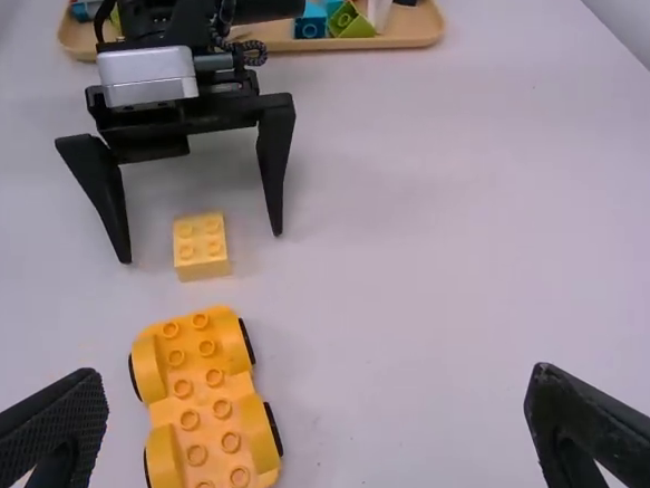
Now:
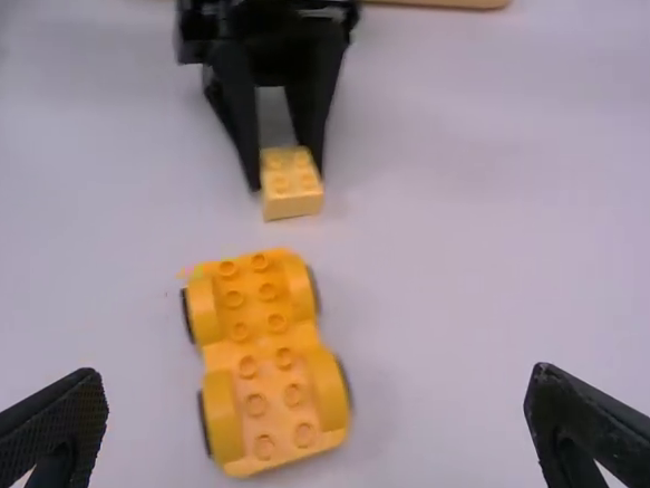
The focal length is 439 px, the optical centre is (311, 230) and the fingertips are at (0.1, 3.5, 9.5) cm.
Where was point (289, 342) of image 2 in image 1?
[226, 394]
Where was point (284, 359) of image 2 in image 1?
[221, 410]
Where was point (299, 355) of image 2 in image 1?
[234, 405]
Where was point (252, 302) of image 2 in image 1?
[192, 359]
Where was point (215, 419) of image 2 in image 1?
[157, 473]
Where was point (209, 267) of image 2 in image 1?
[153, 330]
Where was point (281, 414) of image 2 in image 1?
[219, 462]
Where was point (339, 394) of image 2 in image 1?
[269, 439]
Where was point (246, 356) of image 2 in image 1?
[187, 411]
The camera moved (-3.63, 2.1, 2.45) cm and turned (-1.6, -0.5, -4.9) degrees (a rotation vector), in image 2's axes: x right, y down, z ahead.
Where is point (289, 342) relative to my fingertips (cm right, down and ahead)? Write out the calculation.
Match in image 1: (226, 394)
Lens distortion: small
Without the rotation = (226, 394) rotated by (1.6, 0.5, 4.9) degrees = (218, 372)
Disparity in x = 218 - 289 = -71 px
Pixels from centre = 218 - 311 = -93 px
Depth = (focal length × move right - pixels from centre × move ahead) / disparity = (439 × (-3.63) - (-93) × 2.45) / (-71) = (-1593.57 - (-227.85)) / (-71) = -1365.72 / (-71) = 19.2 cm
Right of the camera = (x - centre x) × depth / focal length = (289 - 311) × 19.2 / 439 = -1.0 cm
Down from the camera = (y - centre y) × depth / focal length = (342 - 230) × 19.2 / 439 = 4.9 cm
Offset = (right, down, depth) - fingertips = (-1.0, 4.9, 19.2) - (0.1, 3.5, 9.5) = (-1.1, 1.4, 9.7) cm
If I closed now, would that point be between the fingertips? no
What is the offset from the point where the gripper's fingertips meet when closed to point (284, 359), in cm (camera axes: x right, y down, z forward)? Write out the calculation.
Match in image 1: (221, 410)
Lens distortion: small
Without the rotation = (221, 410) rotated by (1.6, 0.5, 4.9) degrees = (212, 387)
Disparity in x = 212 - 284 = -72 px
Pixels from centre = 212 - 311 = -99 px
Depth = (focal length × move right - pixels from centre × move ahead) / disparity = (439 × (-3.63) - (-99) × 2.45) / (-72) = (-1593.57 - (-242.55)) / (-72) = -1351.02 / (-72) = 18.8 cm
Right of the camera = (x - centre x) × depth / focal length = (284 - 311) × 18.8 / 439 = -1.2 cm
Down from the camera = (y - centre y) × depth / focal length = (359 - 230) × 18.8 / 439 = 5.5 cm
Offset = (right, down, depth) - fingertips = (-1.2, 5.5, 18.8) - (0.1, 3.5, 9.5) = (-1.3, 2.0, 9.3) cm
If I closed now, would that point be between the fingertips? no
